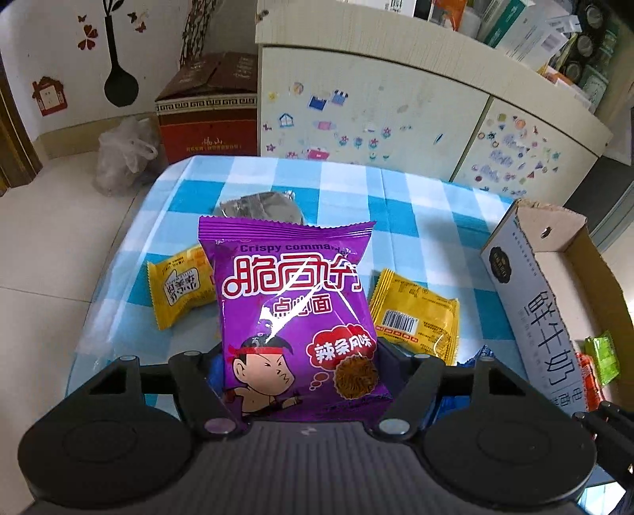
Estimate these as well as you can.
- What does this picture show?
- A black gripper holds a purple bag of crispy noodle snacks above a table with a checked cloth, with other small packets and an open cardboard box nearby.
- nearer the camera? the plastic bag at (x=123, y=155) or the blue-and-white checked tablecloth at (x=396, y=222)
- the blue-and-white checked tablecloth
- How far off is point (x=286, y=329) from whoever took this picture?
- 12.3 cm
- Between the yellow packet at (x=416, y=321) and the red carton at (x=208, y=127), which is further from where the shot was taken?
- the red carton
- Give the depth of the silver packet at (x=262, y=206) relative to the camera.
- 26.4 cm
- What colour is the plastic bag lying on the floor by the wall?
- It is a whitish, see-through colour.
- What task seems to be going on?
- The gripper seems to be picking up or moving a snack bag, perhaps to sort the packets into a box.
